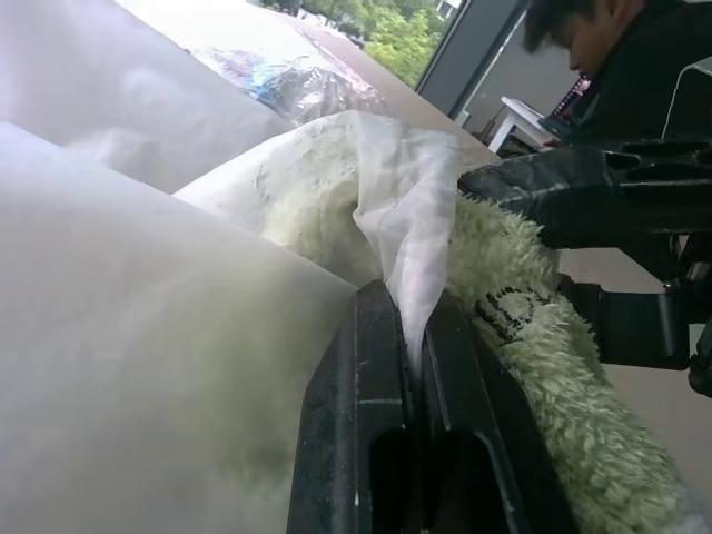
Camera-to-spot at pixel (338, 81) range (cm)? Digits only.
40.8

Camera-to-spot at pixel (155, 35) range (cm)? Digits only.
24.9

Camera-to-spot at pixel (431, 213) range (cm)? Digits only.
8.8

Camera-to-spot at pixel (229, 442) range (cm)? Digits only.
8.3

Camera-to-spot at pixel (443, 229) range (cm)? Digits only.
8.6

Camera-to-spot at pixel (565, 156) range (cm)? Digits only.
10.8

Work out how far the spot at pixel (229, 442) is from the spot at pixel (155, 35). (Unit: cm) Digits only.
25.1

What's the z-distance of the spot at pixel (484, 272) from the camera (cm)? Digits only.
9.3

